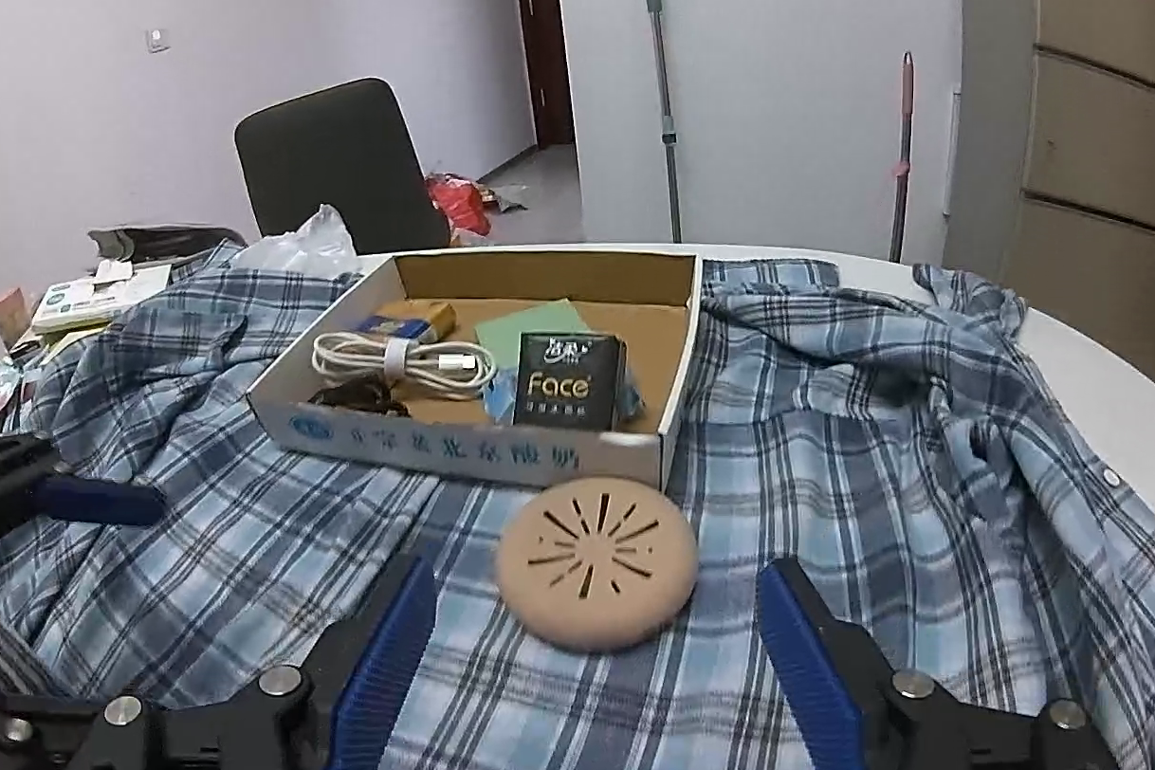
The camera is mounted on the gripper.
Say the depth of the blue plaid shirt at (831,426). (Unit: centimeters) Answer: It's roughly 29.1 centimeters from the lens.
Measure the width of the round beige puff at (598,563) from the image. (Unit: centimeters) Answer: Close to 8.0 centimeters.
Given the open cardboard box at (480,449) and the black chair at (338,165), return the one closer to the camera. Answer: Closer: the open cardboard box
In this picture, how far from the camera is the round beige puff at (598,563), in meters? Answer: Roughly 0.223 meters from the viewpoint.
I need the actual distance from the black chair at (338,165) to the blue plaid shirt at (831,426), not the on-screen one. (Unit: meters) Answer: ~1.077 meters
